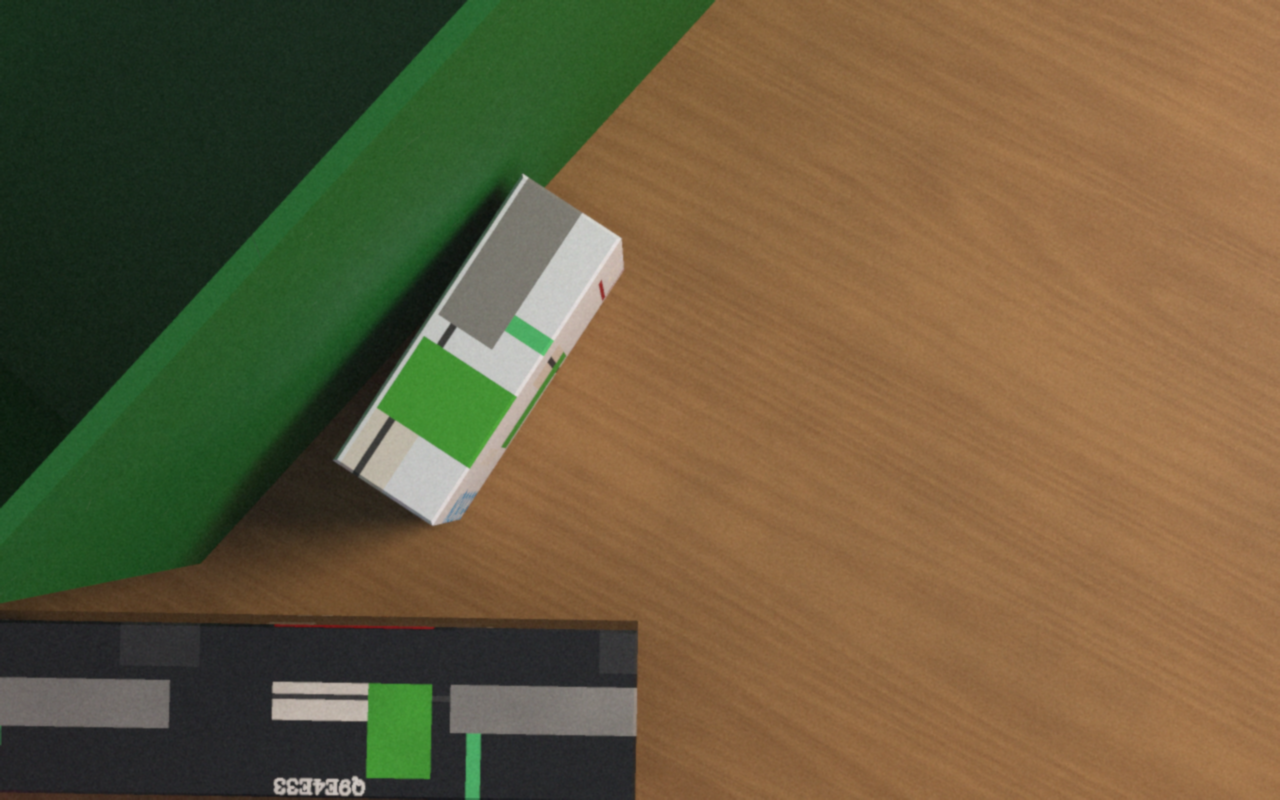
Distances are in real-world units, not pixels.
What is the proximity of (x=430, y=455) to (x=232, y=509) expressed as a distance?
0.259ft

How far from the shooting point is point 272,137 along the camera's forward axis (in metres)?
0.585

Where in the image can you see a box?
(484,354)

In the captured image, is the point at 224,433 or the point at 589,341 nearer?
the point at 224,433

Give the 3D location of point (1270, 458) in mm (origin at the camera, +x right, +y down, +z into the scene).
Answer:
(177, 16, 584)

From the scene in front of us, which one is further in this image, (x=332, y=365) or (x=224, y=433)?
(x=332, y=365)

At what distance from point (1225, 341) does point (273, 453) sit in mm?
265

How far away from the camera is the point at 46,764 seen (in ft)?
1.783

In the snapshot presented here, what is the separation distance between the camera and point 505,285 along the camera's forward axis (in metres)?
0.506

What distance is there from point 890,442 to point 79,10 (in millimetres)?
258

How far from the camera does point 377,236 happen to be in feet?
1.433

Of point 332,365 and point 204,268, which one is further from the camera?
point 204,268

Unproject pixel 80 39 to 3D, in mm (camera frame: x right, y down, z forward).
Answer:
(-157, -101, 586)

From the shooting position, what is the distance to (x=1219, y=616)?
0.583 m

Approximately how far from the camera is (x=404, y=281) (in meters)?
0.509

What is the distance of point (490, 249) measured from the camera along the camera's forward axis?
1.662 feet

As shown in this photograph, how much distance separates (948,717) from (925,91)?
0.176m

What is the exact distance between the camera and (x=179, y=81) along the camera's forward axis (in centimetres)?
58.5
